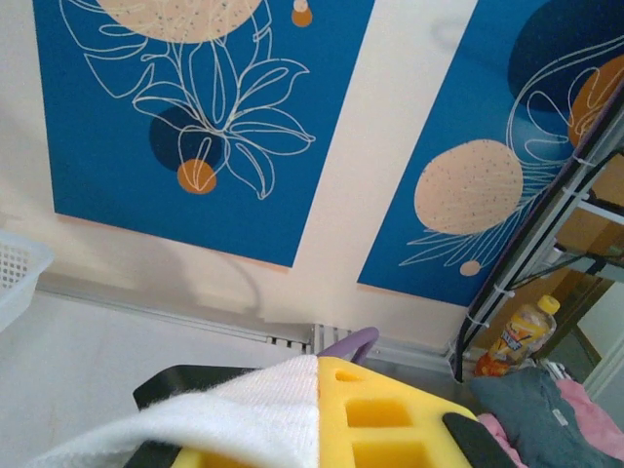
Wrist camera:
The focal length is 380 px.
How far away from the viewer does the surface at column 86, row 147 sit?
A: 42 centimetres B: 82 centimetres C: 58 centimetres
C: 58 centimetres
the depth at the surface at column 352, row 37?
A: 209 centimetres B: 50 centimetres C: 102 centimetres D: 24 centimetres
B: 50 centimetres
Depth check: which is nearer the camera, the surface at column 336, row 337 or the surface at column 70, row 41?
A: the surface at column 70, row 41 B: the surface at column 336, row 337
A: the surface at column 70, row 41
